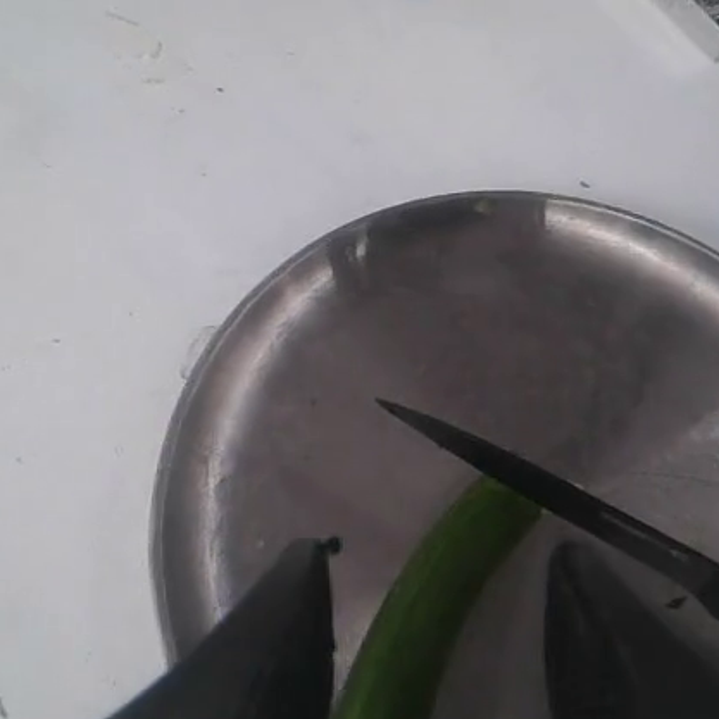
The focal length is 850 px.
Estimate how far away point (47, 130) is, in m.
0.37
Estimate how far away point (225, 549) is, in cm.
27.6
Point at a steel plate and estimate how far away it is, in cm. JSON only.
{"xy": [568, 328], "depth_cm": 33.8}
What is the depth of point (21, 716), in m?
0.25
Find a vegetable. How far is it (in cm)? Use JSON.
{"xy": [388, 697], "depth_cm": 24.5}
